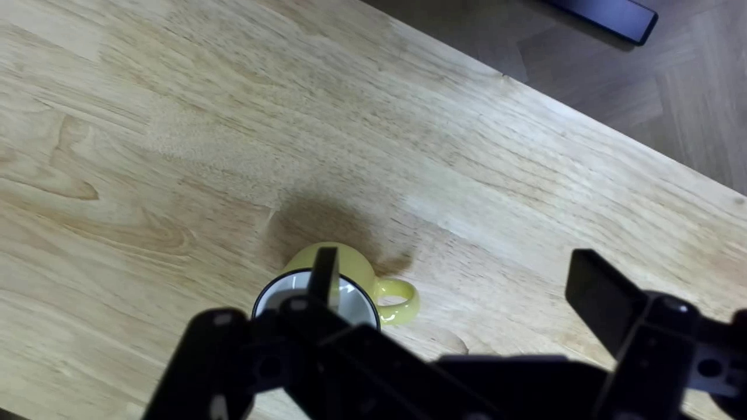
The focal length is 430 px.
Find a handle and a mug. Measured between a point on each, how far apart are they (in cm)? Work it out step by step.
Handle: pixel (398, 314), depth ~ 34.7 cm
Mug: pixel (362, 287), depth ~ 31.7 cm
Gap across the image ~ 3.9 cm
Depth gap = 34.7 - 31.7 = 3.0 cm
Total distance = sqrt(gap across the image**2 + depth gap**2) = sqrt(3.9**2 + 3.0**2) = 4.9 cm
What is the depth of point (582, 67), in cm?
101.6
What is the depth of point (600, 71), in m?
1.014
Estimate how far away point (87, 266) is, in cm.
40.7
